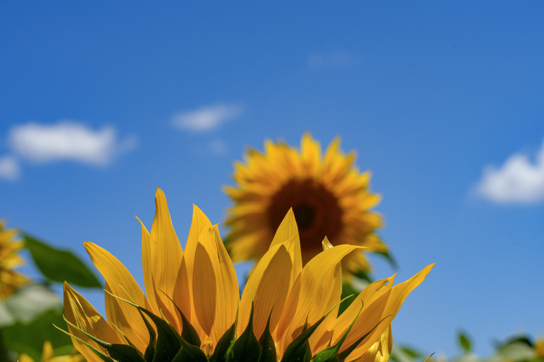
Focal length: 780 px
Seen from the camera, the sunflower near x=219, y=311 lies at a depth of 42.3 cm.
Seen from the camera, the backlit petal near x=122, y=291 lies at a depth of 42.5 cm.
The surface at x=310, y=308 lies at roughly 42.3 cm from the camera.
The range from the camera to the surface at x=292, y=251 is 42.4 cm.
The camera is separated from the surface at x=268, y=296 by 42.3 cm.
